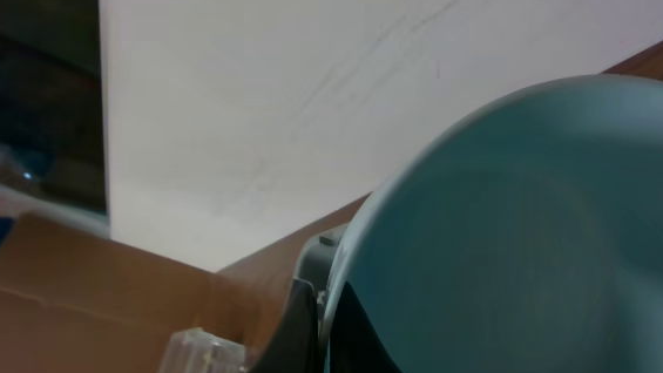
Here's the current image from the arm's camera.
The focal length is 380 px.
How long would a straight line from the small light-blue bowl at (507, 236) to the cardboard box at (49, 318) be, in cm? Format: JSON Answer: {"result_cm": 134.9}
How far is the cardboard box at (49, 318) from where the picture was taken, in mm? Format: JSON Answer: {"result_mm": 1083}
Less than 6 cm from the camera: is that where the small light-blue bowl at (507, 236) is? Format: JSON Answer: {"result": false}
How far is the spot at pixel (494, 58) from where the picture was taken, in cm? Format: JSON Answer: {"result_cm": 29.3}
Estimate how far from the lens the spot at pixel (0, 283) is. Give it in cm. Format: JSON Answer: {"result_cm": 105.1}
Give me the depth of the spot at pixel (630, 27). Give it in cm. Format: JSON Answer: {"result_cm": 25.0}
